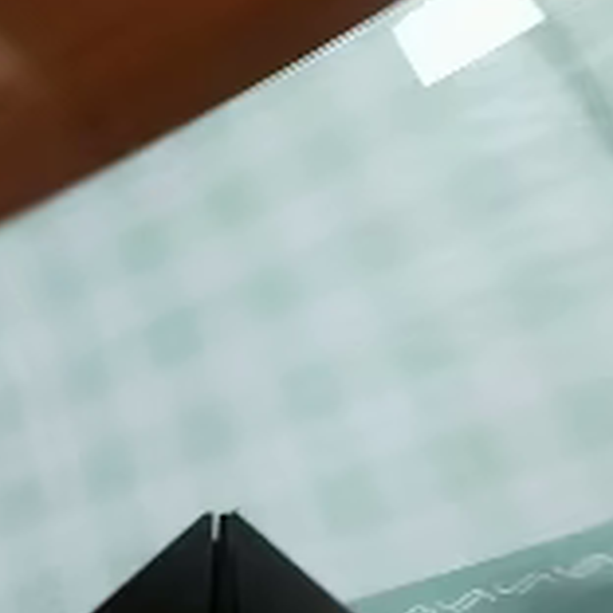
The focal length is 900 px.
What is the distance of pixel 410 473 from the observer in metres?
0.56

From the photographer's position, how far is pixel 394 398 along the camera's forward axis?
582 mm

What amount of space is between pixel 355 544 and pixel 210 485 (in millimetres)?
105

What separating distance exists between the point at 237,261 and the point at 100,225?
0.12 m

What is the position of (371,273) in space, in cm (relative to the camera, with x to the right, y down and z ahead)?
(4.3, -2.2, 60.9)

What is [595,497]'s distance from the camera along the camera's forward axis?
53.4cm

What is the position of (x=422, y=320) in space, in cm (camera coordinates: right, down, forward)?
(7.4, 0.9, 59.3)

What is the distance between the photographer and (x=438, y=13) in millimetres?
653

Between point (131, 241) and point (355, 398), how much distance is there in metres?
0.21

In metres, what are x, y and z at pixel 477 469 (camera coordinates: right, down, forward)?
(0.103, 0.100, 0.557)

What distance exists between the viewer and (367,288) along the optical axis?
607mm

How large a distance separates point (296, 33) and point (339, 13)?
0.109ft

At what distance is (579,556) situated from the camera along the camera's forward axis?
1.728 feet

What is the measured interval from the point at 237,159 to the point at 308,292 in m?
0.12

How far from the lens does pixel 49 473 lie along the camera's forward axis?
627 mm

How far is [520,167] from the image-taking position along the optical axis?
0.60m

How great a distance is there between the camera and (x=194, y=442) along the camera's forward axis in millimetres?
607

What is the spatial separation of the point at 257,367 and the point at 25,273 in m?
0.21
